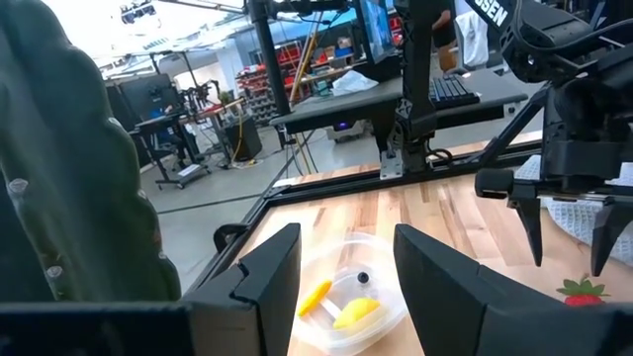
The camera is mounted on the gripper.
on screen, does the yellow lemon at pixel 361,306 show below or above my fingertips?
The yellow lemon at pixel 361,306 appears below the fingertips in the shot.
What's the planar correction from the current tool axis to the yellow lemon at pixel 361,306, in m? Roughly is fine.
You'd move 0.04 metres to the right and 0.20 metres down.
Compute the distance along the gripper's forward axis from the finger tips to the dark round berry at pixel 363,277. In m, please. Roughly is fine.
Around 0.28 metres forward.
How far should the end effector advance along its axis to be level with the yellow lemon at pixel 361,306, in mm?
The yellow lemon at pixel 361,306 is 192 millimetres ahead.
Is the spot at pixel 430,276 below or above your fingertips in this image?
The spot at pixel 430,276 appears below the fingertips in the image.
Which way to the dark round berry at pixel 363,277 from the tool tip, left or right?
Right for the dark round berry at pixel 363,277.
